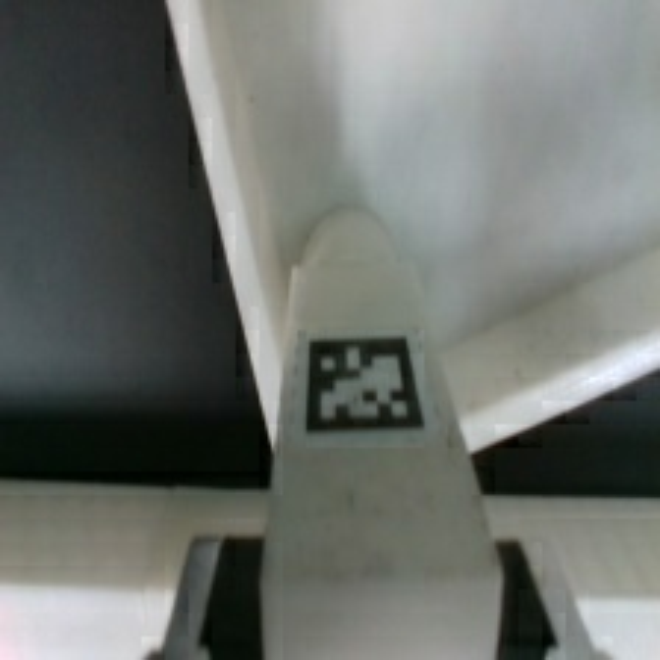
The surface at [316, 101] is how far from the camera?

13.5 centimetres

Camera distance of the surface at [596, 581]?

15.0 centimetres

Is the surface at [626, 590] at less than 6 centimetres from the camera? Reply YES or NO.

NO

